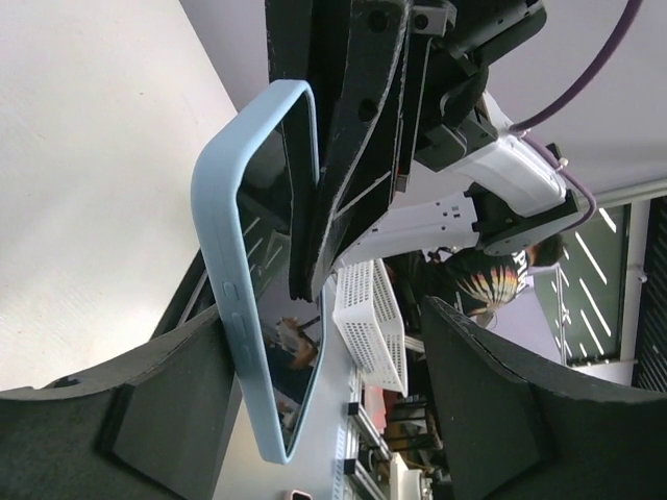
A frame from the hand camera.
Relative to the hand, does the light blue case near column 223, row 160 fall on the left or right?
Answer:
left
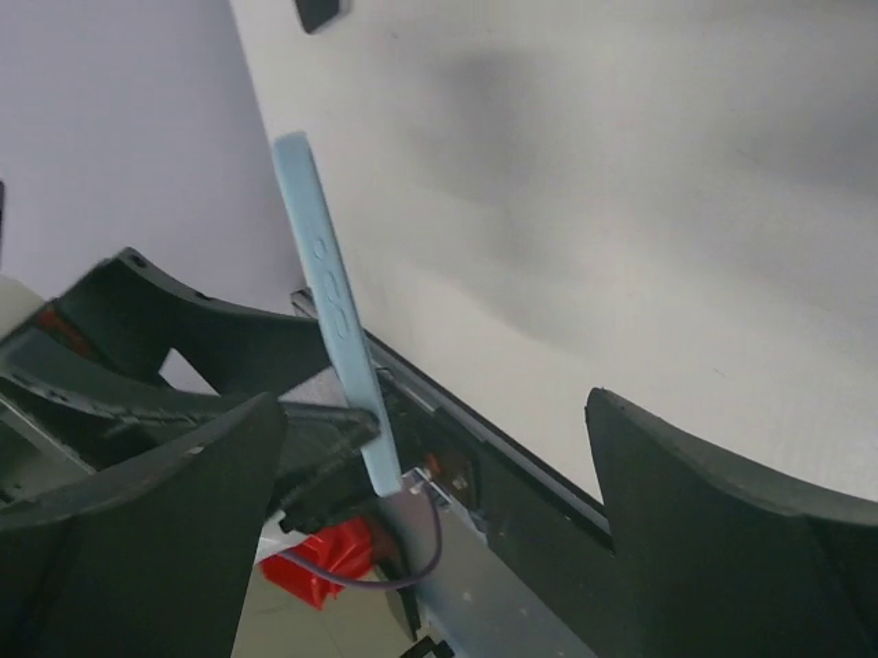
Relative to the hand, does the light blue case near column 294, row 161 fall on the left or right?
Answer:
left
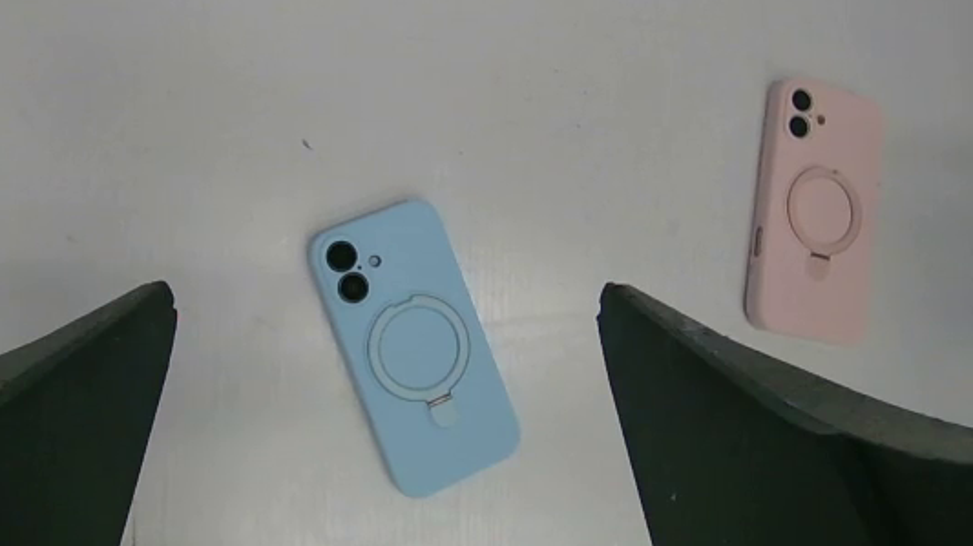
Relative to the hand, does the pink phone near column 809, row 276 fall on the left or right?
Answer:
right
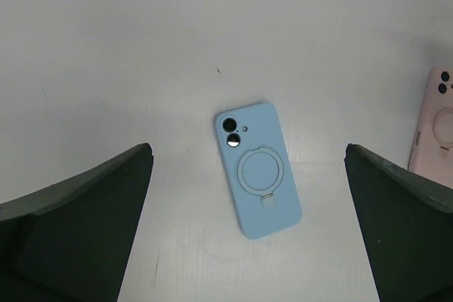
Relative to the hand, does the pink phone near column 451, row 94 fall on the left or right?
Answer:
right
